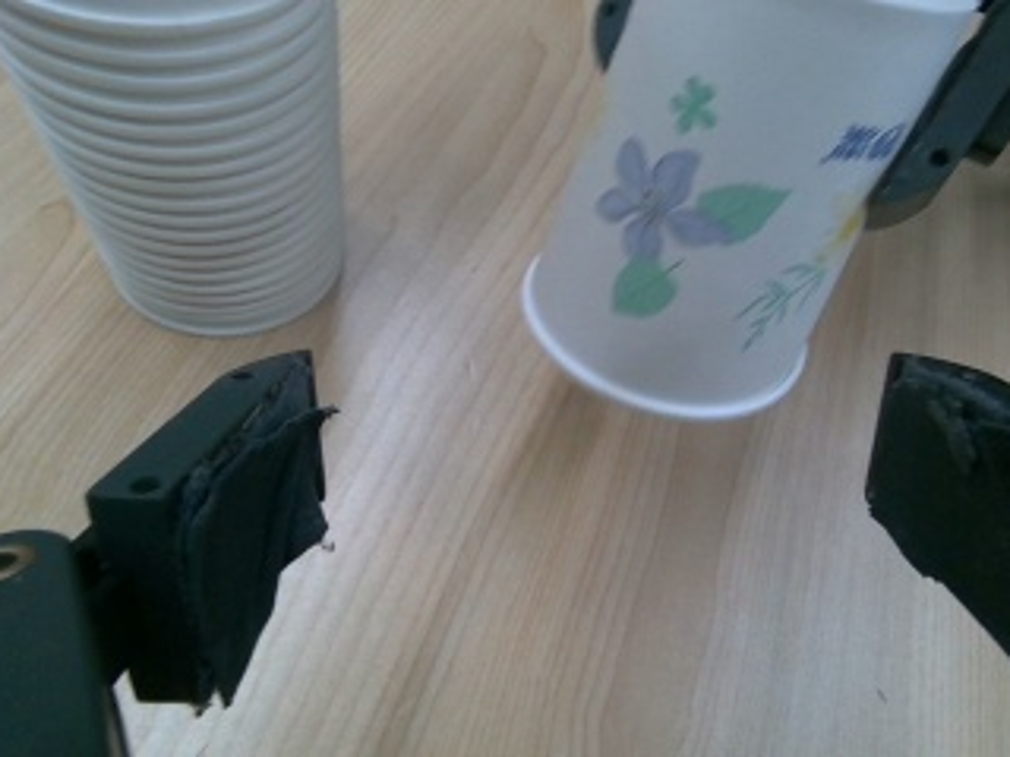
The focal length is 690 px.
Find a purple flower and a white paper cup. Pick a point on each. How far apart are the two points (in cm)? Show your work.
Purple flower: pixel (651, 197), depth ≈ 13.3 cm
White paper cup: pixel (765, 99), depth ≈ 11.4 cm
Offset in the image plane ≈ 1.9 cm
Depth offset = 13.3 − 11.4 = 1.9 cm
Distance = √(offset in the image plane² + depth offset²) = √(1.9² + 1.9²) = 2.7 cm
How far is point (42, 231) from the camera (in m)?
0.212
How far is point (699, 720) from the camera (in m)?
0.177
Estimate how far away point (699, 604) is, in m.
0.193
